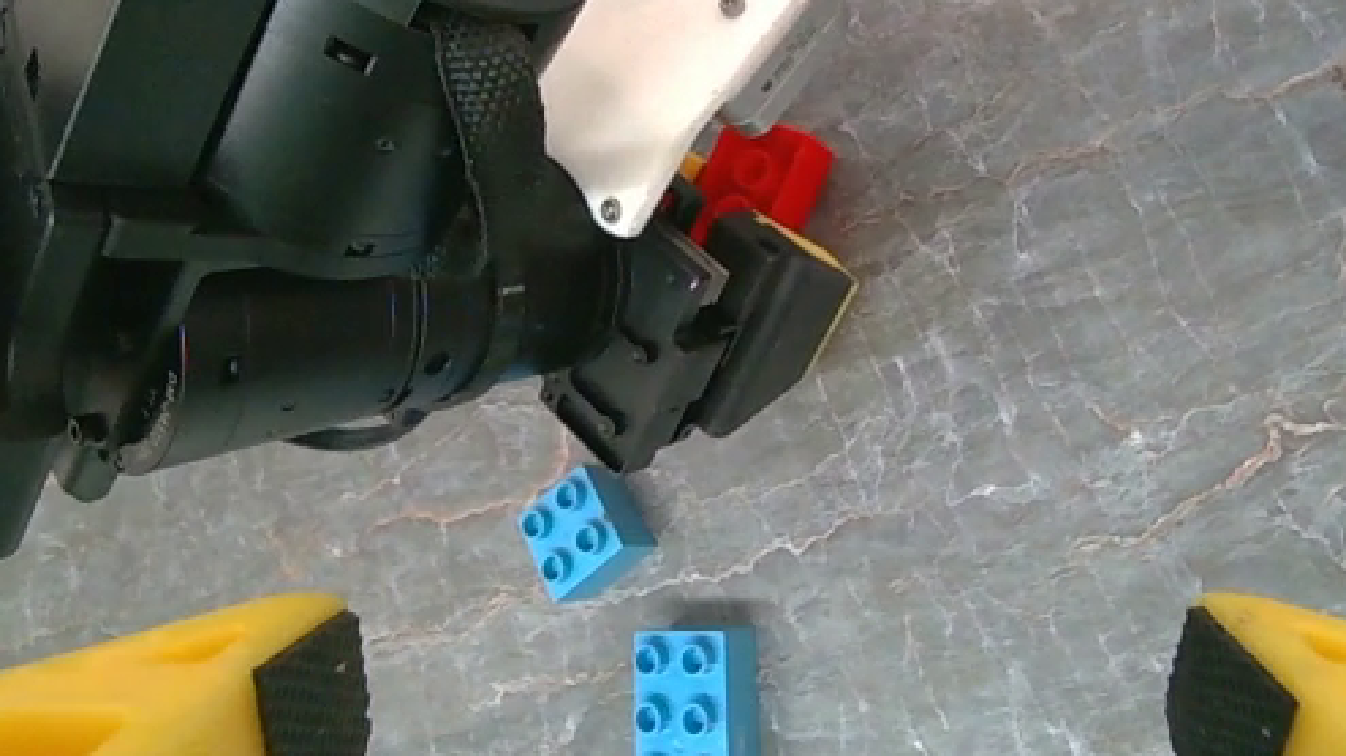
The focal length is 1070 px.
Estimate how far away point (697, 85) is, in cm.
23.4
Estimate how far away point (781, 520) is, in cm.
32.5
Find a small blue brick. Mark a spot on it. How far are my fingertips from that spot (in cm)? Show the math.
Where the fingertips would meet: at (766, 641), depth ≈ 9.3 cm
Small blue brick: at (700, 738), depth ≈ 30.1 cm
Ahead = object depth - fingertip depth = 30.1 - 9.3 = 20.8 cm
Right of the fingertips ≈ -1.8 cm
Down from the fingertips ≈ 10.6 cm
Total distance = sqrt(ahead^2 + right^2 + down^2) = sqrt(20.8^2 + (-1.8)^2 + 10.6^2) = 23.4 cm
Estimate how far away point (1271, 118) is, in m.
0.284
